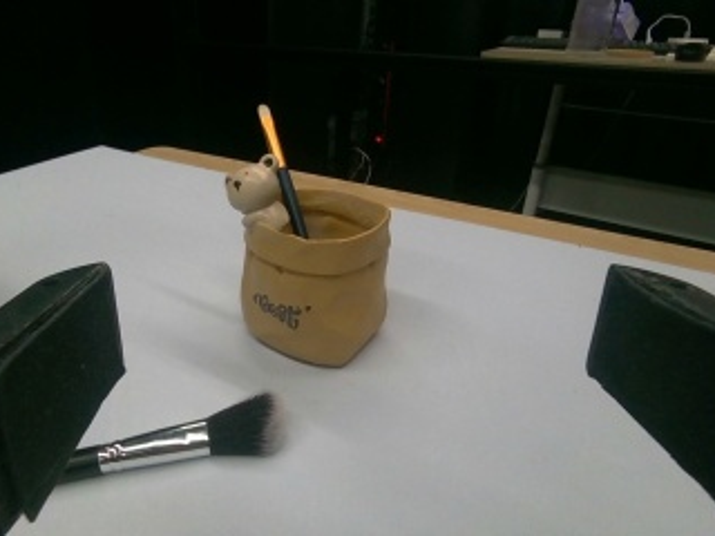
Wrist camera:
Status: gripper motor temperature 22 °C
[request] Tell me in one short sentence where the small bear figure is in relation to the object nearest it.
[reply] The bear figure is on the rim of the tan pot.
[request] Does the spot at column 470, row 63 fall at a range of less than 200cm from the camera? Yes or no?
[reply] Yes.
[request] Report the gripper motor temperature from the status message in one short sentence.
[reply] The gripper motor temperature is 22 °C.
[request] The thin orange-tipped stick at pixel column 282, row 168 and the spot at column 235, row 280: which one is nearer to the camera?
[reply] thin orange-tipped stick at pixel column 282, row 168
[request] How far is the spot at column 304, row 179 from where the picture was taken (cm)? No need to be exact. Number only.
[reply] 58
[request] I want to know how far the spot at column 492, row 280 is from the camera. (Unit: cm) No need to be exact. Number only.
[reply] 36
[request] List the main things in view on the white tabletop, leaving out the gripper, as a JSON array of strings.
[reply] ["tan pot with a bear figure", "thin brush with an orange tip", "makeup brush with black bristles"]
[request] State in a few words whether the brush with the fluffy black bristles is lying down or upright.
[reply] Lying down
